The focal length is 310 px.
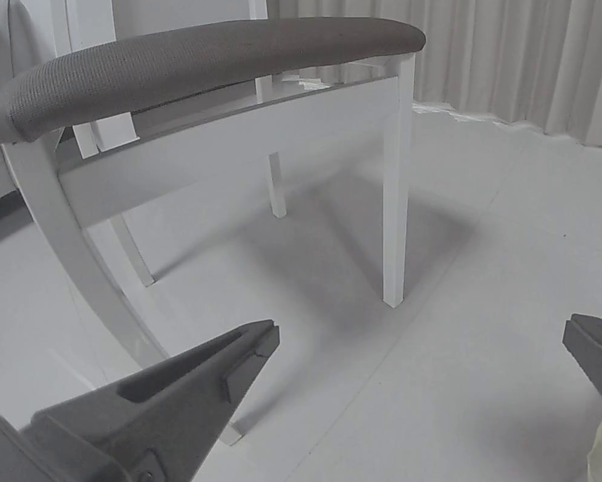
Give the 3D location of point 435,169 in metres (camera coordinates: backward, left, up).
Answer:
(-0.862, -0.398, 0.210)

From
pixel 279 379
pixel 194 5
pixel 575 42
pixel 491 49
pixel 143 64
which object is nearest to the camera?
pixel 143 64

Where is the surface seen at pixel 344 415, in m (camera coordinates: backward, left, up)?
(-0.421, -0.046, -0.243)

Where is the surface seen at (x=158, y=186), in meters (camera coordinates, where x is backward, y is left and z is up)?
(-0.215, 0.099, 0.033)

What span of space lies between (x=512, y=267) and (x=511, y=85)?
0.900 m

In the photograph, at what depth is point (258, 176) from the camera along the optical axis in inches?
38.00

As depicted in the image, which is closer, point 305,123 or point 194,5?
point 305,123

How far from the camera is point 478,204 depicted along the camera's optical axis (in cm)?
70.7

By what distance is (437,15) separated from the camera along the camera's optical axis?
1020 millimetres

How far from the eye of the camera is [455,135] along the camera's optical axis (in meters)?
1.038

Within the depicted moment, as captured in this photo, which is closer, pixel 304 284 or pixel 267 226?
pixel 304 284

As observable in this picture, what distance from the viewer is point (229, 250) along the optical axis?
71.9 cm

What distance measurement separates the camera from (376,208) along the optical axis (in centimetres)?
76.2

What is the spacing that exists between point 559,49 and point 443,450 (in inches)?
50.27

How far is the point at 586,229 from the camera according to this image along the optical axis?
0.549m

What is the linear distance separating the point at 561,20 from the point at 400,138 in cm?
106.8

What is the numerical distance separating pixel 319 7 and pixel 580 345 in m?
1.917

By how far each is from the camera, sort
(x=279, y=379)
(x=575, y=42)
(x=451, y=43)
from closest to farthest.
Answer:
(x=279, y=379) < (x=575, y=42) < (x=451, y=43)

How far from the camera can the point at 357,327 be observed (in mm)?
524

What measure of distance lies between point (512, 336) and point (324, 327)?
12.31 inches

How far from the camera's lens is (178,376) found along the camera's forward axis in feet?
0.253

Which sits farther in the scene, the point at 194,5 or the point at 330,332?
the point at 194,5

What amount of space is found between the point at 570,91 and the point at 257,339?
4.458 ft
